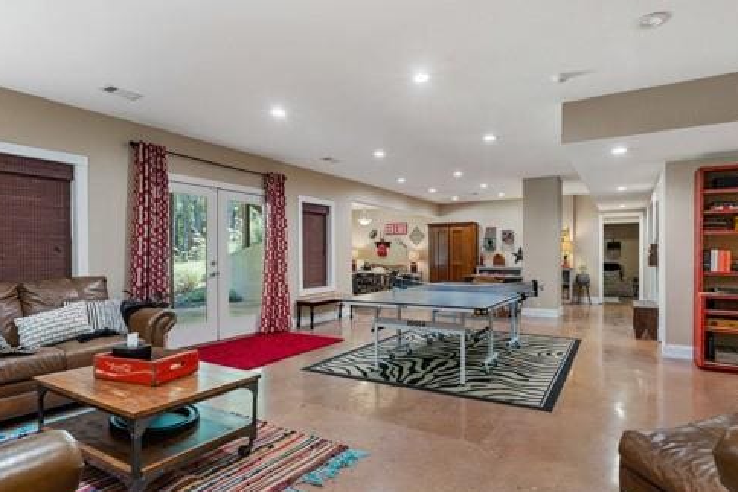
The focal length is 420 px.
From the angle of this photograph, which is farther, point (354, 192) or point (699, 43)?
point (354, 192)

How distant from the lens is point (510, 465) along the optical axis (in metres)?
2.32

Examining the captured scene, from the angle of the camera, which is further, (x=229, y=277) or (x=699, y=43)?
(x=229, y=277)

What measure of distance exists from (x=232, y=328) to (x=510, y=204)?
7544 mm

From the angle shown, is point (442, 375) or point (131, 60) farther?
point (442, 375)

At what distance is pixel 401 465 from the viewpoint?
2381 mm

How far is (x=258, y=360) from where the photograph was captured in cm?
485

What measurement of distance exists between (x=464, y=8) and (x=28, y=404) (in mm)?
3928

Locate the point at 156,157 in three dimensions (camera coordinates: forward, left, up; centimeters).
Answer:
(497, 240, 100)

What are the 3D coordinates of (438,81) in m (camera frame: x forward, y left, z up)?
(3.48, -0.59, 1.38)

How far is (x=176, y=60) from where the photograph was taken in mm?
3294

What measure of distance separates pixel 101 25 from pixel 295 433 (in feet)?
9.62

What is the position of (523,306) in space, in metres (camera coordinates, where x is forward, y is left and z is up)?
(7.99, -3.08, -1.21)

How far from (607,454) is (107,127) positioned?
5420 mm

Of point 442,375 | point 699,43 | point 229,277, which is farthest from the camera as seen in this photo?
point 229,277

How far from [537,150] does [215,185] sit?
4.44 m

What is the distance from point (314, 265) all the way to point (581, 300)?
258 inches

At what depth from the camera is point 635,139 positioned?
3.76 meters

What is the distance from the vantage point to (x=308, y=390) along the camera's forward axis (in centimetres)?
376

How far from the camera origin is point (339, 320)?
25.1 feet

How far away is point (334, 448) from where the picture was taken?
2.60 meters

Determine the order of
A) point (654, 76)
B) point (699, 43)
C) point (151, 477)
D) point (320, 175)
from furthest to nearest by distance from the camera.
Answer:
point (320, 175) → point (654, 76) → point (699, 43) → point (151, 477)

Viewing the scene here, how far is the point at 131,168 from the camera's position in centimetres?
486
